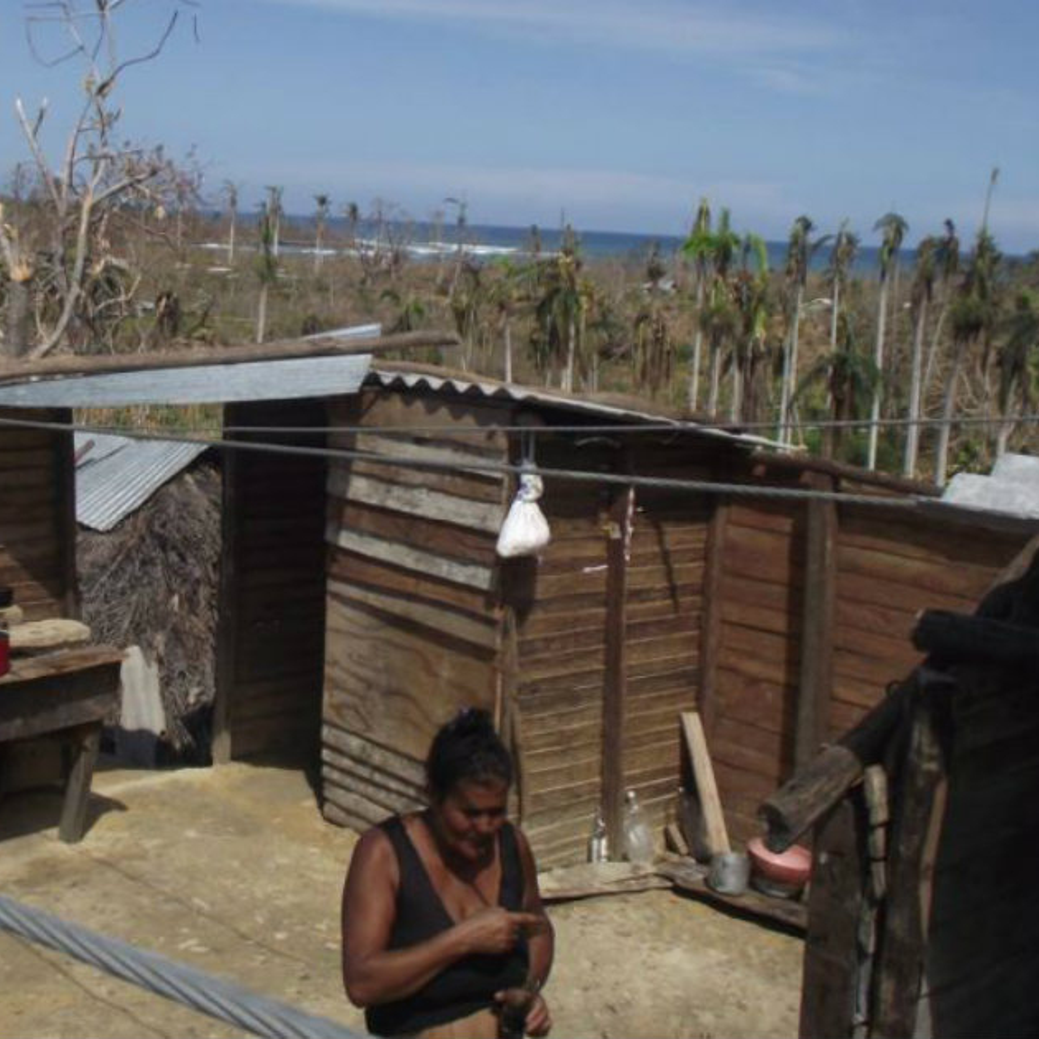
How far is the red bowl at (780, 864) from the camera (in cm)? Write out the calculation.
Endpoints: (748, 854), (812, 865)
Real span ≈ 34.2 cm
Span in the image = √((812 - 748)² + (865 - 854)²) = 65 px
Focal length ≈ 1410 px
Depth = focal length · real span / span in the image = 1410 · 34.2 / 65 = 741.9 cm
